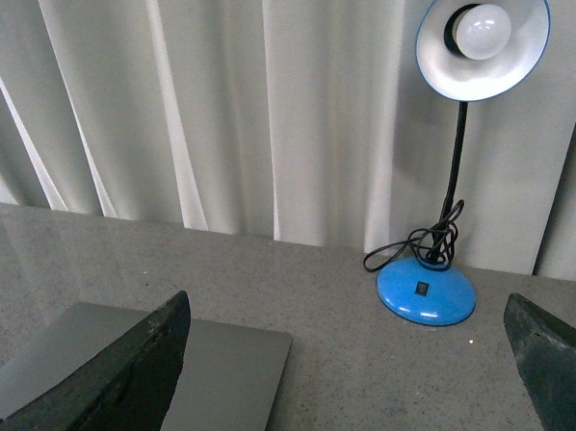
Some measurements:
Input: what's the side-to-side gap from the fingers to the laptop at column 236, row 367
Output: left by 9.1 centimetres
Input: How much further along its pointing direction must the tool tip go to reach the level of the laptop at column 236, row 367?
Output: 21.3 centimetres
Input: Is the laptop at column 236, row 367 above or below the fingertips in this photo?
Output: below
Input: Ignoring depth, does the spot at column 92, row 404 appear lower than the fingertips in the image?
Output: yes
